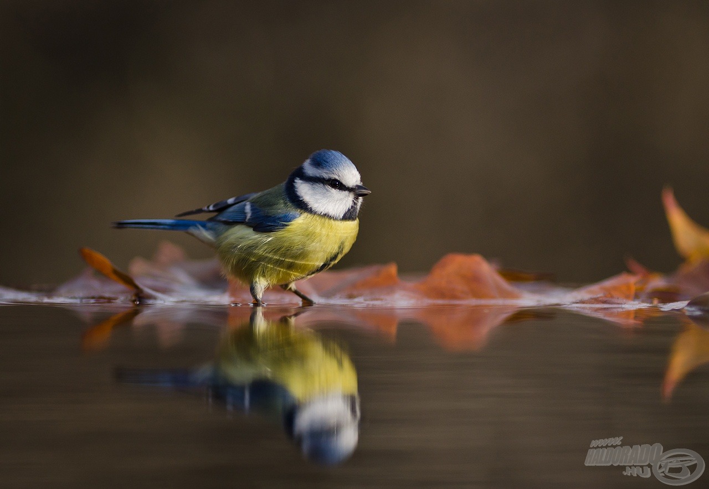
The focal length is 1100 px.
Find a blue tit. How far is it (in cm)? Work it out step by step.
Location: (281, 225)
Opposite edges: (113, 225), (369, 192)
Size in pixels = √((369 - 113)² + (225 - 192)²) = 258 px
Actual size ≈ 11.0 cm
Distance from the camera = focal length × actual size / size in pixels = 1100 × 11.0 / 258 = 46.9 cm
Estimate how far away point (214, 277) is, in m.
0.495
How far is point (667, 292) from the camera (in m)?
0.424
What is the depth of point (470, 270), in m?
0.430
